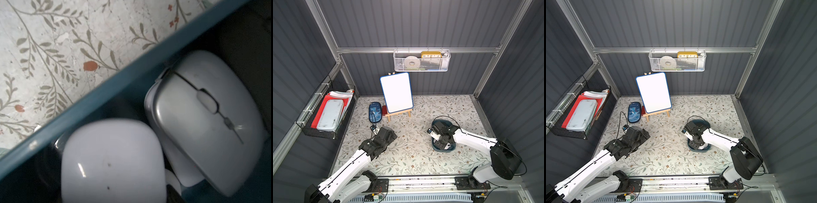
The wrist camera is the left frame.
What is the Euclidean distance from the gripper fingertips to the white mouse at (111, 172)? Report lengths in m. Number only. 0.036
